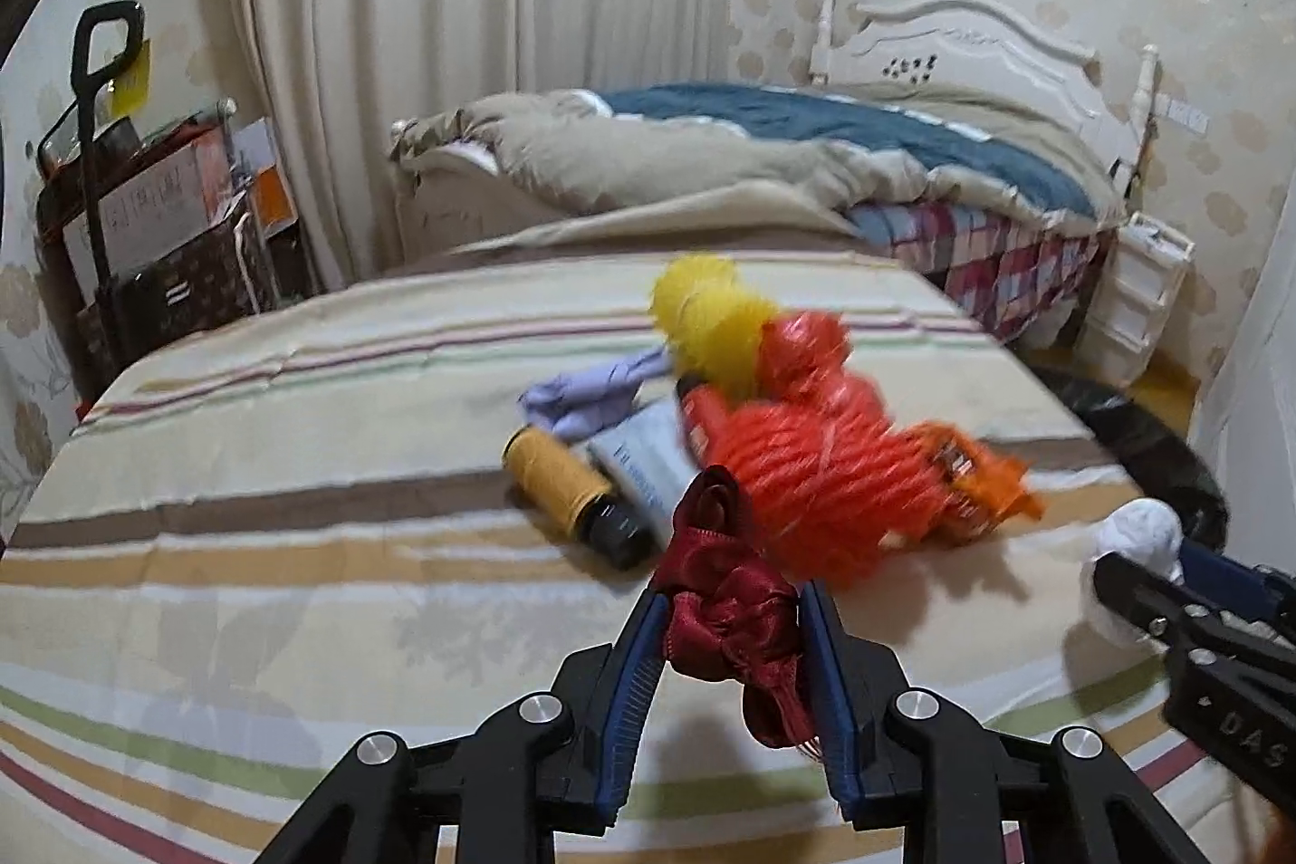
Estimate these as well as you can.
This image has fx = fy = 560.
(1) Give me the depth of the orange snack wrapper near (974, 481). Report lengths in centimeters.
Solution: 19.6 cm
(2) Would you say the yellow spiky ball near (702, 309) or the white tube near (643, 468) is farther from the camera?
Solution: the yellow spiky ball
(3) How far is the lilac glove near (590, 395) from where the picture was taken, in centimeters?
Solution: 24.9 cm
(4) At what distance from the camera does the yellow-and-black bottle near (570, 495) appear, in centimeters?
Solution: 19.6 cm
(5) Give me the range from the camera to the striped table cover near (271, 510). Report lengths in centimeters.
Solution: 19.8 cm
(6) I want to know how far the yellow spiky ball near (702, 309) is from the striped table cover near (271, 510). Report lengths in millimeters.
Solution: 236 mm
